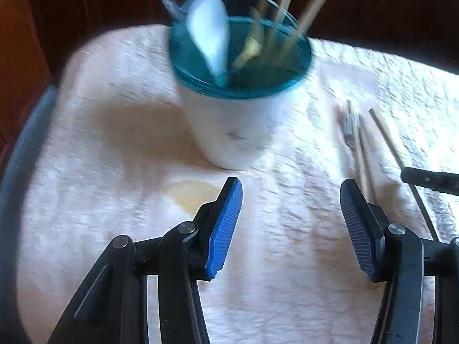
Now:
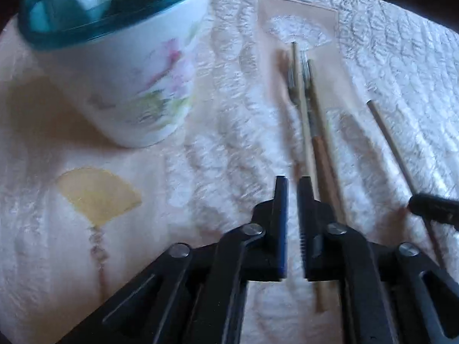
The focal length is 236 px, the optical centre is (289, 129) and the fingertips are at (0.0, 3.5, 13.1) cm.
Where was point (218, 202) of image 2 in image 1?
[298, 210]
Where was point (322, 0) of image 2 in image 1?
[366, 65]
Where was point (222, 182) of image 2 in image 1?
[301, 197]
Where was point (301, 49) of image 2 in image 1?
[353, 104]
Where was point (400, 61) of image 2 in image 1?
[424, 111]
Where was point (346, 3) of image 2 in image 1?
[384, 67]
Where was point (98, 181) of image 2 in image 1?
[203, 191]
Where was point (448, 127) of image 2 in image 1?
out of view
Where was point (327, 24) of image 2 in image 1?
[369, 84]
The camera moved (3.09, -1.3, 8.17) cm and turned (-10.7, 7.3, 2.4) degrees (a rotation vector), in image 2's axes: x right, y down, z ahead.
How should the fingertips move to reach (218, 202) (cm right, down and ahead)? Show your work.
Match in image 1: (298, 210)
Lens distortion: too large to triangulate
Estimated depth ≈ 15.0 cm
Right of the camera ≈ -4.9 cm
Down from the camera ≈ 5.0 cm
From the fingertips = (right, down, depth) - fingertips = (-4.9, 5.0, 15.0) - (0.0, 3.5, 13.1) = (-4.9, 1.5, 1.9) cm
Would the fingertips close on that exact spot? no
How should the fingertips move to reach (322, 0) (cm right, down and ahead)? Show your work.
Match in image 1: (366, 65)
Lens distortion: too large to triangulate
Estimated depth ≈ 25.5 cm
Right of the camera ≈ 4.0 cm
Down from the camera ≈ -15.7 cm
From the fingertips = (right, down, depth) - fingertips = (4.0, -15.7, 25.5) - (0.0, 3.5, 13.1) = (4.0, -19.2, 12.4) cm
Would the fingertips close on that exact spot? no
